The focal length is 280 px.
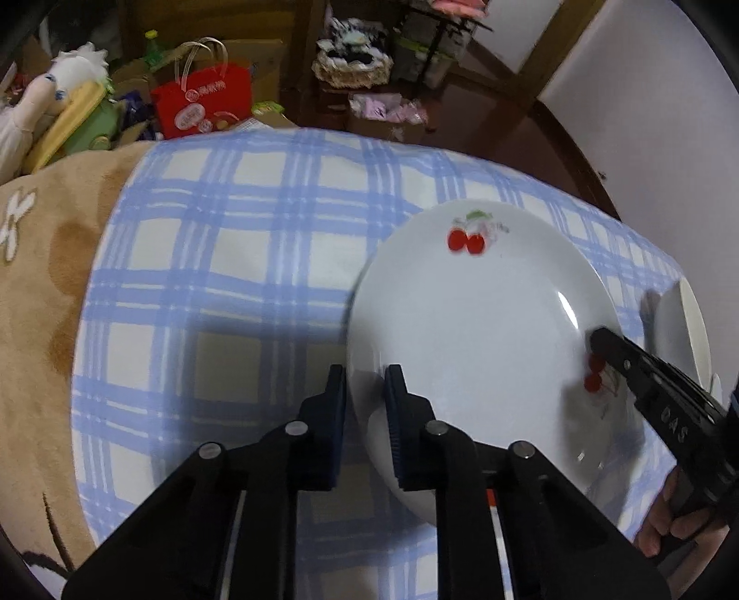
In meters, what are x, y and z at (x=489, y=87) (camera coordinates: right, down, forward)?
(0.797, -1.382, 1.331)

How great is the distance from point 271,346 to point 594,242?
0.890ft

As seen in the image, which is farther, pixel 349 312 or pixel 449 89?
pixel 449 89

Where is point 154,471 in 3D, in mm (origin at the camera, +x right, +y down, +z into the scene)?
(-91, 73, 79)

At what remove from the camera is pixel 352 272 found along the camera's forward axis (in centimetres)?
14.2

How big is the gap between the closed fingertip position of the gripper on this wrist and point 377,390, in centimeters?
1.7

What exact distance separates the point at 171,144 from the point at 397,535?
26.7cm

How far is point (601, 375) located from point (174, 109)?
777mm

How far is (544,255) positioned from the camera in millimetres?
162

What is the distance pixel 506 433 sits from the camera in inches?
5.20

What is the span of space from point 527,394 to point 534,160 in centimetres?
145.0

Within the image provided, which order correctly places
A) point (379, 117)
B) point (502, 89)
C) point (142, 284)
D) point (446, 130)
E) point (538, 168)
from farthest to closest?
point (502, 89) → point (538, 168) → point (446, 130) → point (379, 117) → point (142, 284)

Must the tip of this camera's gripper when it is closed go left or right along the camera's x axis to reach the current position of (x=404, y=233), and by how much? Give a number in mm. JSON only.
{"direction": "right", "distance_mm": 19}

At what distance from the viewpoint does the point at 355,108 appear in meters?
0.711

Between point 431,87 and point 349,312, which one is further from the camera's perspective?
point 431,87

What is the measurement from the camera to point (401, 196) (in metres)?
0.161

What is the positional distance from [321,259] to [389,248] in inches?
1.32

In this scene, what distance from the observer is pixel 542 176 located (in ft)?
3.577

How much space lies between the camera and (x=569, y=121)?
1179 millimetres

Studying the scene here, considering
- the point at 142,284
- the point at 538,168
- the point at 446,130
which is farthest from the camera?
the point at 538,168

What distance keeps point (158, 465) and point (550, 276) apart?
24.4 cm

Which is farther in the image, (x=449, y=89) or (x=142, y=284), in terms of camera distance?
(x=449, y=89)

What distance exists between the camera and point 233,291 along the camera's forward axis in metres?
0.120

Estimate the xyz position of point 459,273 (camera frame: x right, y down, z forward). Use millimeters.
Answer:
(52, -15, 154)

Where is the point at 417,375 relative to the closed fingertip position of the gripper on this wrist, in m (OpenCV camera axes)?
(0.025, 0.002, 0.003)

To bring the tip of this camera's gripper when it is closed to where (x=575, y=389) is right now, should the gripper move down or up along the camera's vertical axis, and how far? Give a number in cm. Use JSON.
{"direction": "down", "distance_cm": 2.4}

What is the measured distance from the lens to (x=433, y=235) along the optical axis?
0.148 m
